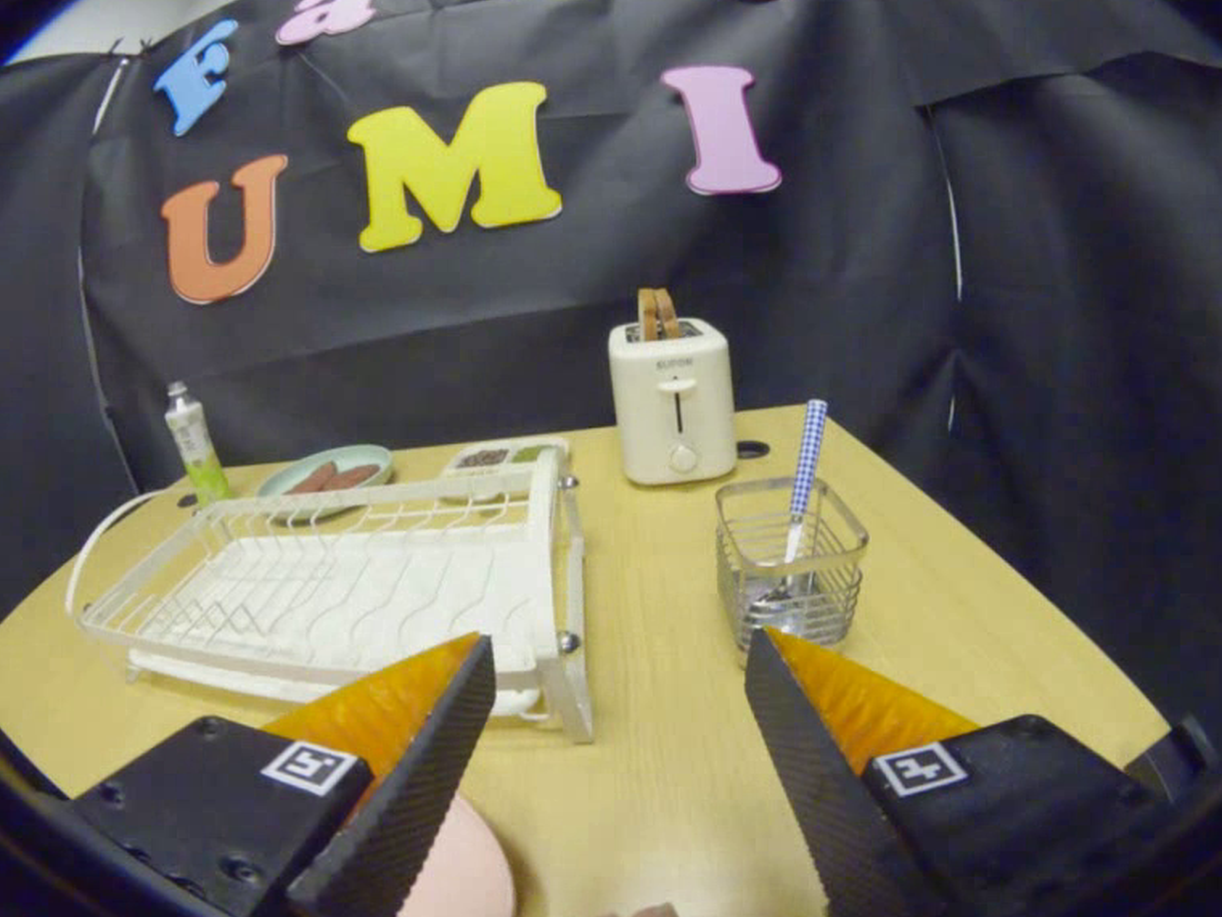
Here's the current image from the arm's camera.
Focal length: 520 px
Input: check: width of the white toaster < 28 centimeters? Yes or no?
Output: Yes.
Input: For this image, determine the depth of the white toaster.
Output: About 50.4 centimeters.
